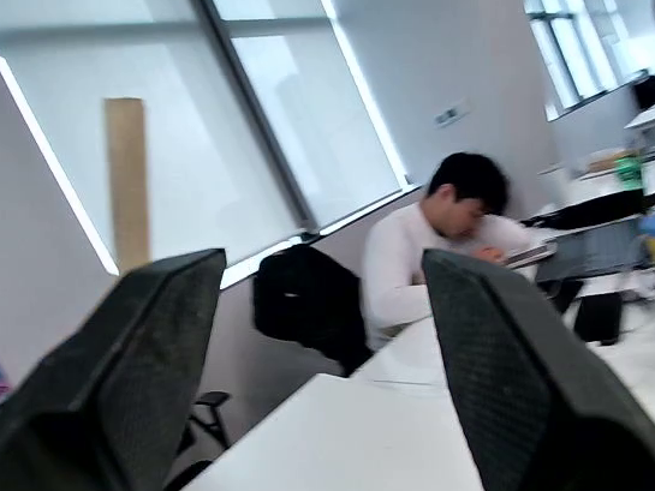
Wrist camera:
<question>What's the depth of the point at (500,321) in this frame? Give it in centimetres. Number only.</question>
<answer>6.4</answer>
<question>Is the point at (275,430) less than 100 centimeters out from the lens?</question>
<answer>Yes</answer>
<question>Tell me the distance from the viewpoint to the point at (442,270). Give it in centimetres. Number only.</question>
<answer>8.8</answer>
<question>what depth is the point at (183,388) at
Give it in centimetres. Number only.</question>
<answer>7.4</answer>
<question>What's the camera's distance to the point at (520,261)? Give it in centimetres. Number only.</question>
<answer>107.5</answer>
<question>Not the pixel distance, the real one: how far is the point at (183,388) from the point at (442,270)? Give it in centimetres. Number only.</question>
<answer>6.3</answer>
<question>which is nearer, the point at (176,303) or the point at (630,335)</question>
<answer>point at (176,303)</answer>
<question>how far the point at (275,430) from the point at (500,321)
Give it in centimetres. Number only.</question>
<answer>80.0</answer>
